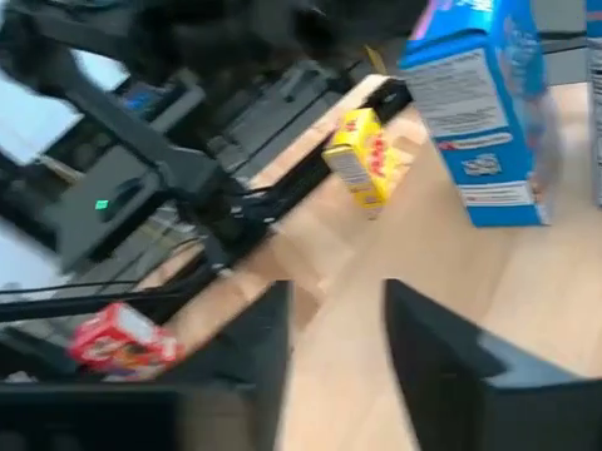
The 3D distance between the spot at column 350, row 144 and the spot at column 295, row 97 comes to 280.7 centimetres.
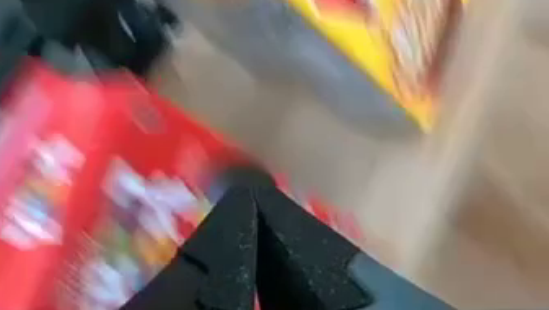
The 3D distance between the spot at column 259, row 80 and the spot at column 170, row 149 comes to 15.9 centimetres.
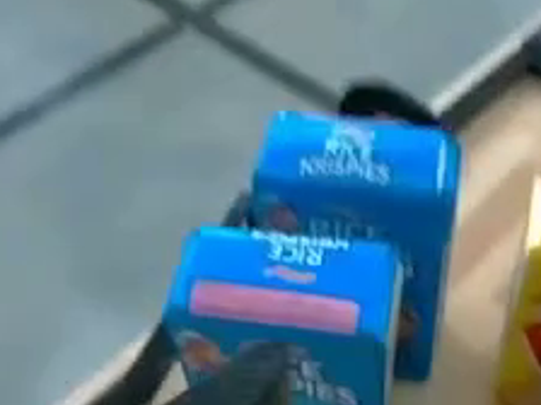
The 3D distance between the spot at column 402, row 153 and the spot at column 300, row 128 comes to 4.0 centimetres.
